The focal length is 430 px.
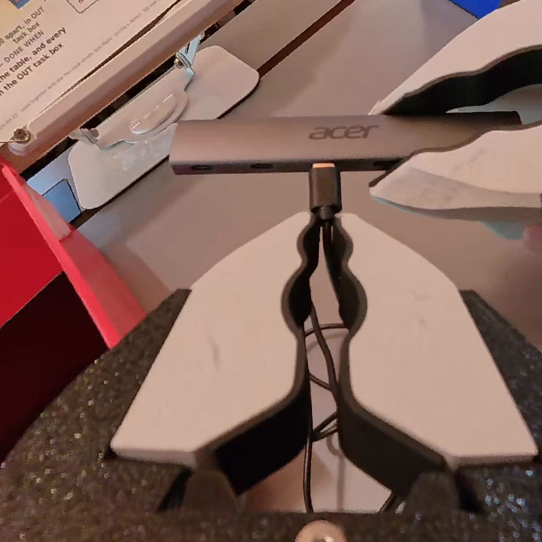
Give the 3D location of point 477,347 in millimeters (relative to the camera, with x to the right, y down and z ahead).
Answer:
(39, 14, 77)

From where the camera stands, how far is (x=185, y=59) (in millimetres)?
491

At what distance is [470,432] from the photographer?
0.209 feet

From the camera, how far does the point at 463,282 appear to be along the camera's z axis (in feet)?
0.72

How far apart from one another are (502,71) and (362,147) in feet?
0.17

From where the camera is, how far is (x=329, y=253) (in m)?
0.13

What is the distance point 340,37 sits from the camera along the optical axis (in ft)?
1.37

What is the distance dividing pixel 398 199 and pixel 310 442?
13.2 cm

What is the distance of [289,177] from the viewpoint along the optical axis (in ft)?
1.11

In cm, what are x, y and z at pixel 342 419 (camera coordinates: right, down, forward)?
(1.3, 2.6, 7.6)

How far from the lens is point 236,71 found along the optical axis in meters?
0.47

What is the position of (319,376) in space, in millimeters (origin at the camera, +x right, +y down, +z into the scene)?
(29, 56, 235)

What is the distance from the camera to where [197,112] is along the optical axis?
46.0cm

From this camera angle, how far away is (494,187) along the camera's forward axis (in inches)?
4.54
